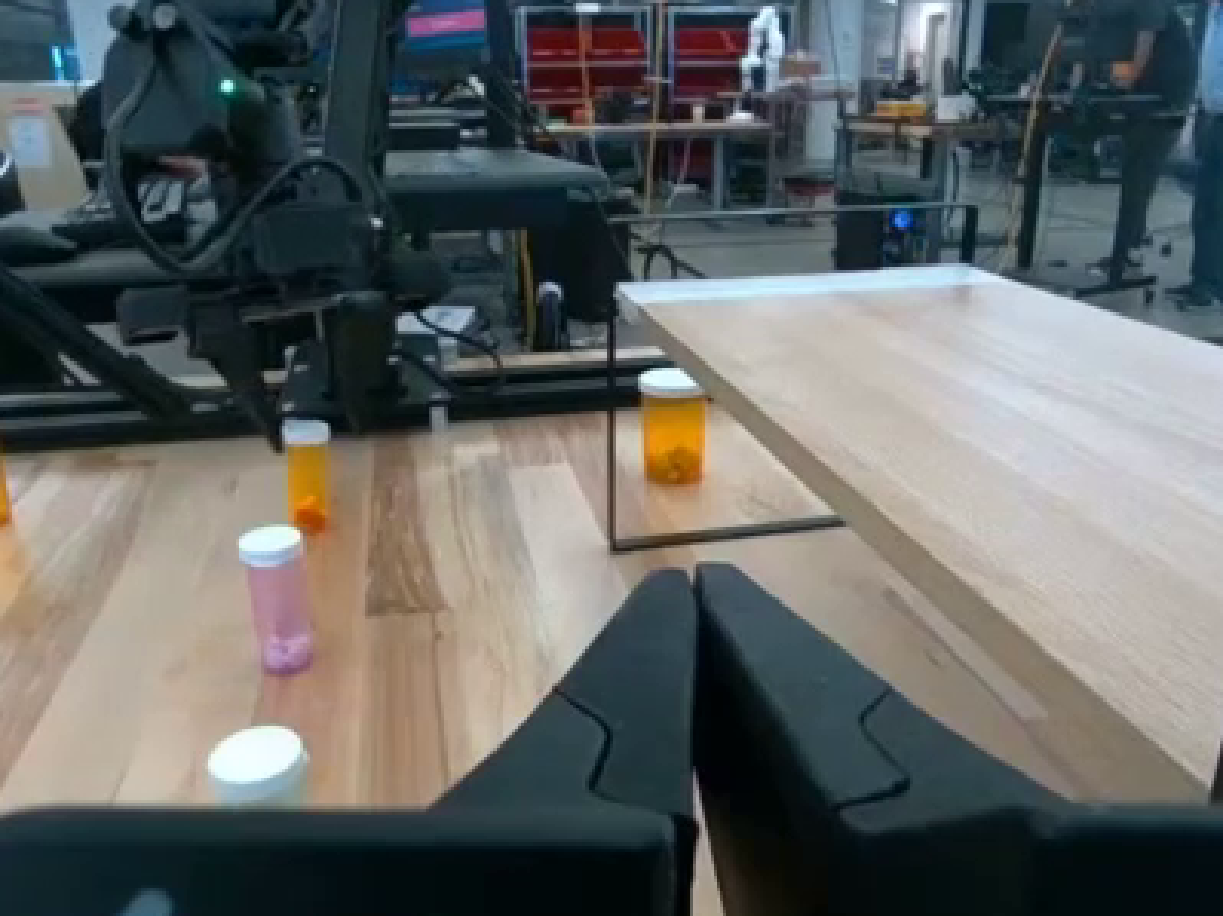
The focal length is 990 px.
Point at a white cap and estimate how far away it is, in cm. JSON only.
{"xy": [259, 761], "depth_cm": 28.4}
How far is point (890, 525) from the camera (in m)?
0.22
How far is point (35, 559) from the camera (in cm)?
54.9
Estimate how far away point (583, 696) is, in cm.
7.3
